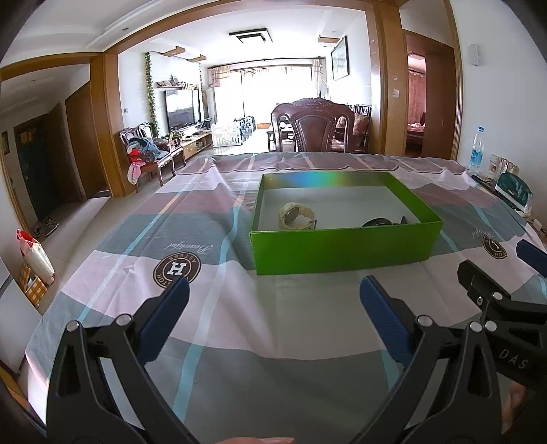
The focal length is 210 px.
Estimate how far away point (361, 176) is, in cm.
41.1
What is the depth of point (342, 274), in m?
0.27
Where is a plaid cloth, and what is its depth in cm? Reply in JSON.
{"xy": [261, 355], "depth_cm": 18.0}
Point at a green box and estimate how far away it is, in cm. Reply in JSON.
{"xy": [318, 250], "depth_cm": 25.3}
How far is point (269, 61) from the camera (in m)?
4.56
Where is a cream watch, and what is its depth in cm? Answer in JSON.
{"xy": [287, 214], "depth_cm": 36.0}
